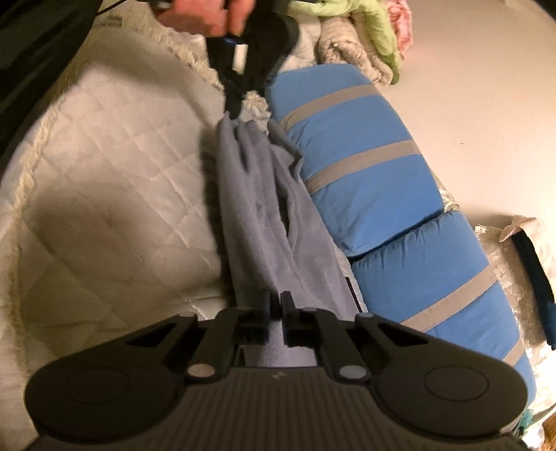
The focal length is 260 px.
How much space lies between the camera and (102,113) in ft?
0.588

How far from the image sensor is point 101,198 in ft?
0.474

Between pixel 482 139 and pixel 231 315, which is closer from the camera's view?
pixel 231 315

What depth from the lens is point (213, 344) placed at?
0.219 ft

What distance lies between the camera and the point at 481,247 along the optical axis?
47.1 cm

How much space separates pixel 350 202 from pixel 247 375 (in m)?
0.539

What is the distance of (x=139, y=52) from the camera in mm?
295

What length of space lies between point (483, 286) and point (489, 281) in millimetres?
26

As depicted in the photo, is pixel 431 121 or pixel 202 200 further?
pixel 431 121

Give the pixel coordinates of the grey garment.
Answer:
(267, 215)

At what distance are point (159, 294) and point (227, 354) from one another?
0.349 feet

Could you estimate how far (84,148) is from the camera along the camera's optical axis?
14.8 centimetres

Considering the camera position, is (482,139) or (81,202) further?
(482,139)

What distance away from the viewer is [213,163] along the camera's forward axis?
302mm

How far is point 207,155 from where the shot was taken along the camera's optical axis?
303mm

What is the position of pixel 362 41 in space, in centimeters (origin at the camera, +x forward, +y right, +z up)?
(70.4, 31.4, 69.8)

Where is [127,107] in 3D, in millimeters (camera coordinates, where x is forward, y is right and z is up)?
(213, -155, 132)

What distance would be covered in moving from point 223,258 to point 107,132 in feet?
0.508
